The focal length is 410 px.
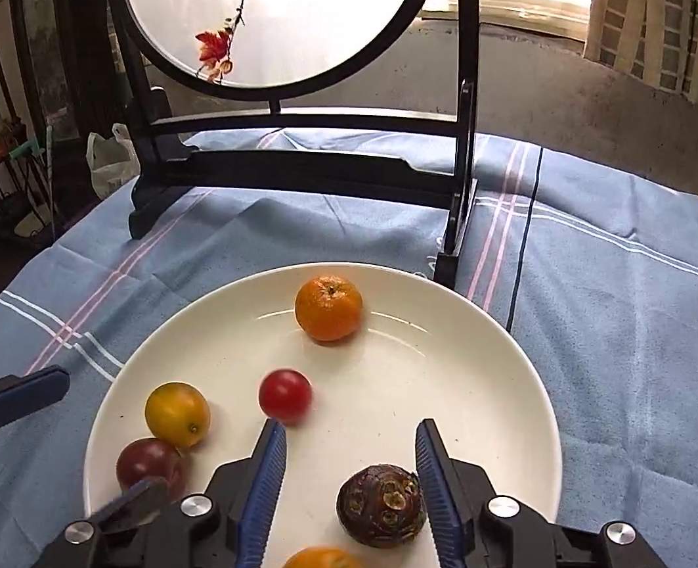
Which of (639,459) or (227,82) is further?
(227,82)

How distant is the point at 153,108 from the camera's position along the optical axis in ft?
1.276

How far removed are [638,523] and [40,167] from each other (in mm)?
2217

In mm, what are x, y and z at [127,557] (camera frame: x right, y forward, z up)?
(-45, 58, -53)

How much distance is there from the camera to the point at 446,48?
2.750ft

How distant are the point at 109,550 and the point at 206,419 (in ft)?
0.484

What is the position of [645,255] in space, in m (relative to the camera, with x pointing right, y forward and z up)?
(0.289, 0.317, 0.036)

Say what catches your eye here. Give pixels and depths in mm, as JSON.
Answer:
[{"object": "yellow fruit", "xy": [177, 413], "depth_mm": 193}, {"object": "white plate", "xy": [507, 380], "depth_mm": 207}, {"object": "dark red fruit", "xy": [151, 464], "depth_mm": 168}, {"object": "red tomato", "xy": [285, 395], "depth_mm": 210}, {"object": "mandarin", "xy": [328, 306], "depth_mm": 248}, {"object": "brown wrinkled fruit", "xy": [381, 505], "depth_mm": 158}]

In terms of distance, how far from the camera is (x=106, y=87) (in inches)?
46.21

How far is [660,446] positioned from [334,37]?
376 mm

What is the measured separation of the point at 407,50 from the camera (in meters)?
0.881

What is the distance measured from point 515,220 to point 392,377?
221mm

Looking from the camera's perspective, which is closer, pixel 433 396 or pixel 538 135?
pixel 433 396

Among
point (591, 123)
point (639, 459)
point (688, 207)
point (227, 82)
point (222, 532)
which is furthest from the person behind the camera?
point (591, 123)

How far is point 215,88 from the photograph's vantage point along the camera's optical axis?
1.090 ft

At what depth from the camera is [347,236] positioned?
1.210 feet

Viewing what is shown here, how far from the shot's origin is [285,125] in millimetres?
346

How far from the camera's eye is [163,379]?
9.31 inches
